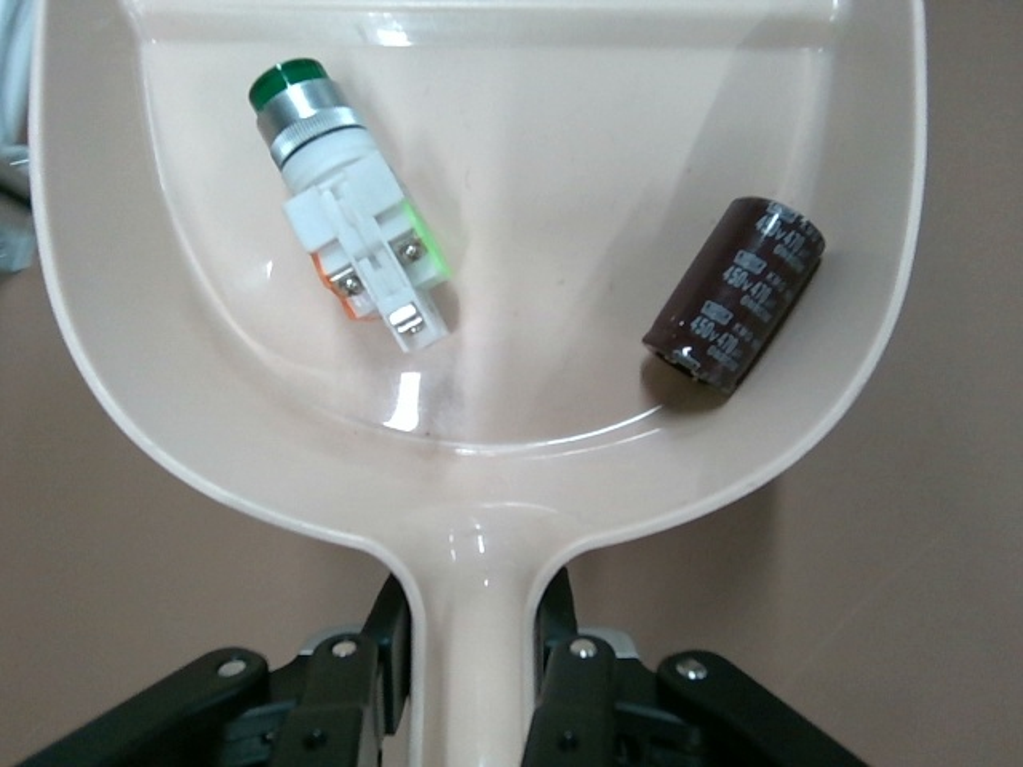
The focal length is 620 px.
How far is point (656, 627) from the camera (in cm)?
30.8
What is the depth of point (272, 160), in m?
0.198
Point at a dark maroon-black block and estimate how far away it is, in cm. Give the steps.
Pixel: (736, 293)
Edges: (692, 261), (784, 321)
Size in pixels = √((784 − 692)² + (321 − 261)²) = 110 px
Real size ≈ 3.4 cm
Distance = focal length × real size / size in pixels = 620 × 3.4 / 110 = 19.2 cm
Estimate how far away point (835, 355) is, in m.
0.164
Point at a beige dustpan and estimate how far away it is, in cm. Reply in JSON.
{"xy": [558, 178], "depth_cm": 19.9}
